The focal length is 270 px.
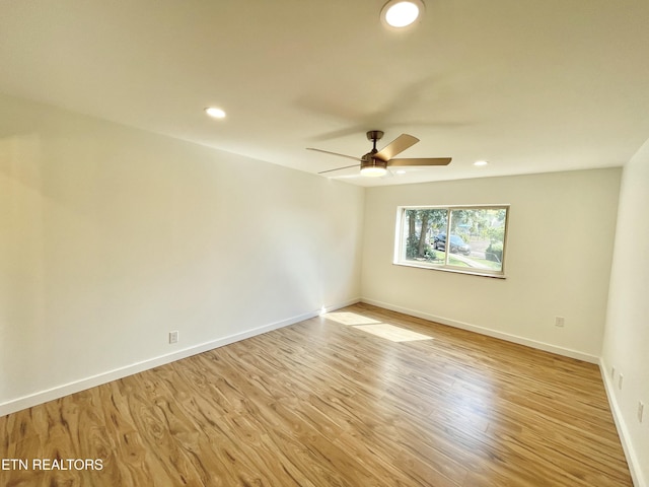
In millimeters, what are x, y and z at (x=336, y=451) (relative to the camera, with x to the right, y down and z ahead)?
(77, 1376, 1777)

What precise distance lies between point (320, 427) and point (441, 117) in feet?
7.96

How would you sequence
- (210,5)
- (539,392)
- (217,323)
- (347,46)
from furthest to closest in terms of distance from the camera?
(217,323) > (539,392) > (347,46) > (210,5)

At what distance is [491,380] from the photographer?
2.69 meters

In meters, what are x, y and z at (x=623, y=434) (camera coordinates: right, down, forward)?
(2.15, 1.38, 1.94)

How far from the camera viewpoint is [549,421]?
214cm

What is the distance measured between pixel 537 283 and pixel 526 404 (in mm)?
1724

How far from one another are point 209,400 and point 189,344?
91cm

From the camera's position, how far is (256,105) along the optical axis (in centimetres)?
185

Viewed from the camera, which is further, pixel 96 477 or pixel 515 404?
pixel 515 404

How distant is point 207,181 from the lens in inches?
116

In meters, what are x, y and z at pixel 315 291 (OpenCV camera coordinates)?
(-0.14, 0.79, 4.39)

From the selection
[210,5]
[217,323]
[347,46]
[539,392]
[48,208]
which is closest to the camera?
[210,5]

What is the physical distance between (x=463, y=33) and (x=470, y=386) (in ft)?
9.20

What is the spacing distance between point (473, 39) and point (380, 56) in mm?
391

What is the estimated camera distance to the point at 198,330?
9.94 feet

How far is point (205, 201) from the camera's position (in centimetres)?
296

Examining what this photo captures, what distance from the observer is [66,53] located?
1372 mm

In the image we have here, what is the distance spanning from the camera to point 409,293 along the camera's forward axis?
4641 millimetres

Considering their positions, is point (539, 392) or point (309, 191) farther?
point (309, 191)

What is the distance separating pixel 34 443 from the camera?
5.69 feet

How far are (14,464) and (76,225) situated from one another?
62.2 inches

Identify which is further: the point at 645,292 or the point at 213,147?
the point at 213,147
